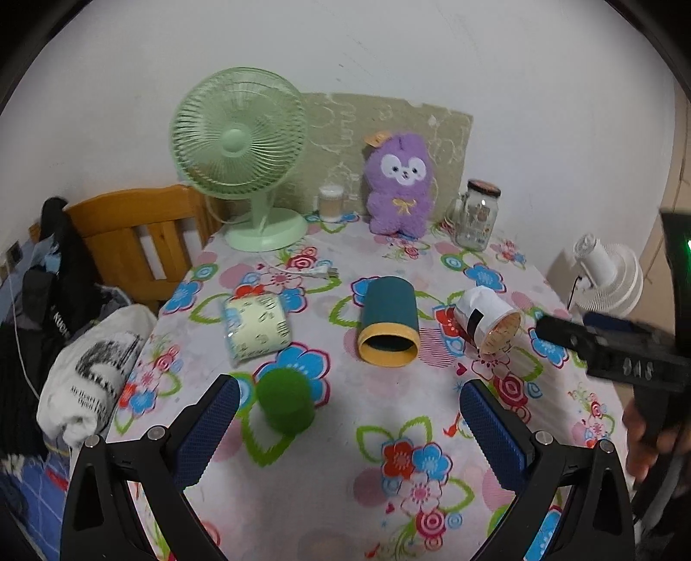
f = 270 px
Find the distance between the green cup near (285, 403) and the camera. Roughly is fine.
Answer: 210 mm
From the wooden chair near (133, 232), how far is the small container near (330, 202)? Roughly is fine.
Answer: 574 mm
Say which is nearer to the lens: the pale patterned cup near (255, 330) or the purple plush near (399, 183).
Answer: The pale patterned cup
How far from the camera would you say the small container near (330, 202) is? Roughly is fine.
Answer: 544 mm
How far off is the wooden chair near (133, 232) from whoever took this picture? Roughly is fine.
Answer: 556 mm
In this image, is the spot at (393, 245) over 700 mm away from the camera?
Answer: No
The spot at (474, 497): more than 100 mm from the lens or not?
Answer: Yes
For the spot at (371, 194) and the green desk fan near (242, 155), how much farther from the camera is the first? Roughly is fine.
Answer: 199 mm
